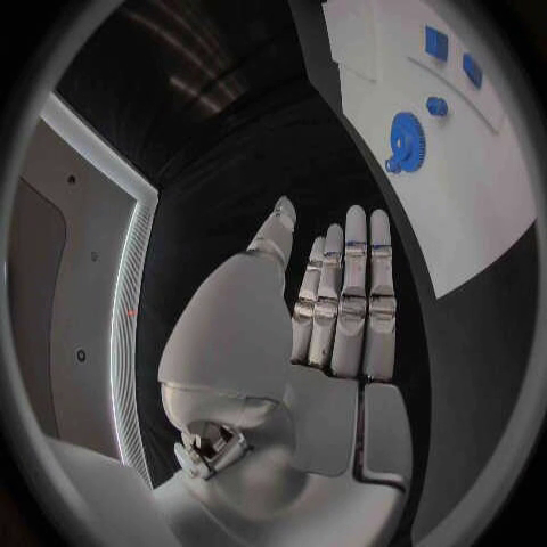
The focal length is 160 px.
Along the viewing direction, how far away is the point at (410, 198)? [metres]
0.160 metres.
